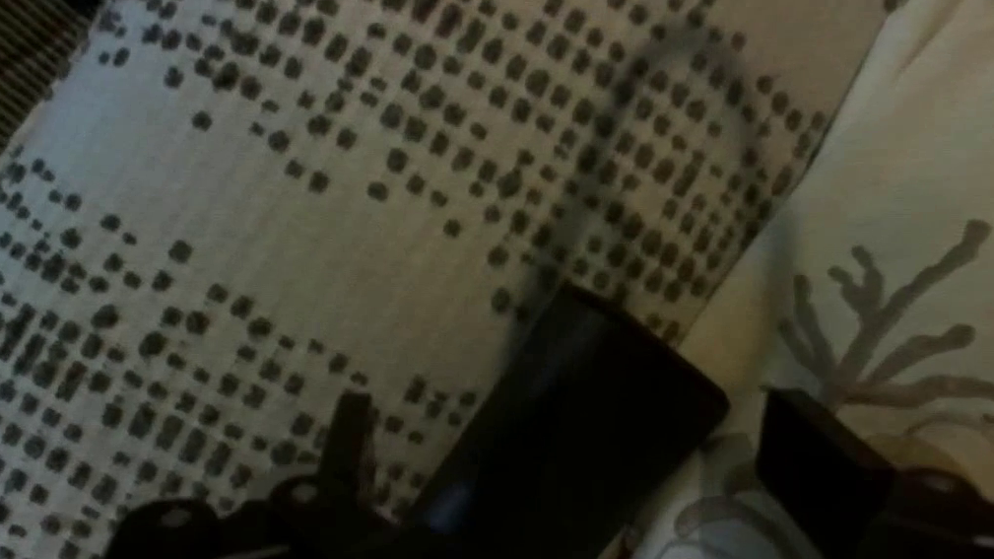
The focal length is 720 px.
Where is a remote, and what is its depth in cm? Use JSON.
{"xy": [577, 419], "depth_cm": 16.9}
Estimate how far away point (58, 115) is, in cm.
19.3
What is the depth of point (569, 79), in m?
0.181
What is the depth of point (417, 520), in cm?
18.0
